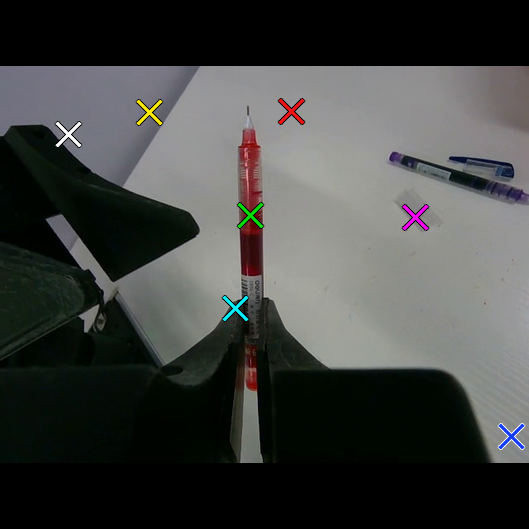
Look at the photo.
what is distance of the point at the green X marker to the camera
Around 12.3 cm
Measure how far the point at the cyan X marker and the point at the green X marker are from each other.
Around 3.8 cm
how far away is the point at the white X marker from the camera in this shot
Around 50.1 cm
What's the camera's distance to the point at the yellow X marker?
Around 56.0 cm
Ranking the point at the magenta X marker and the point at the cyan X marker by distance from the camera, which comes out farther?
The point at the magenta X marker
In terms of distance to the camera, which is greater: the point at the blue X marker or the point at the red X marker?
The point at the red X marker
